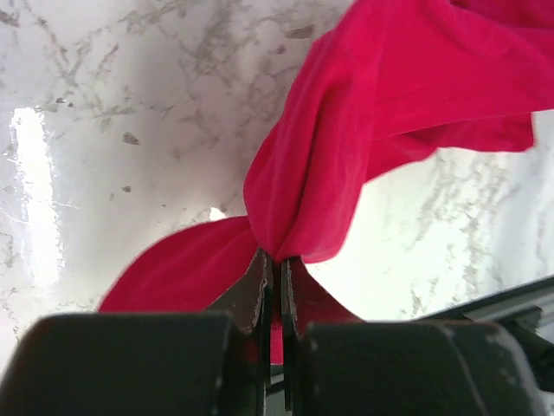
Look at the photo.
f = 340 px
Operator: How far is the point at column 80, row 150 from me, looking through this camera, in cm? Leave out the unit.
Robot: 21.2
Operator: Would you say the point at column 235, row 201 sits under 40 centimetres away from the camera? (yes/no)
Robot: Yes
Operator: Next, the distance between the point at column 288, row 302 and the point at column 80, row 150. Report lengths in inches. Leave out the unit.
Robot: 7.5
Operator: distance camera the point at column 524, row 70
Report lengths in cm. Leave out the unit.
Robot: 24.3
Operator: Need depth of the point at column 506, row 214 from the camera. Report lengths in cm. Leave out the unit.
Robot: 45.3
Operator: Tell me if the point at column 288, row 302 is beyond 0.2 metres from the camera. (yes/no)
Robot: No
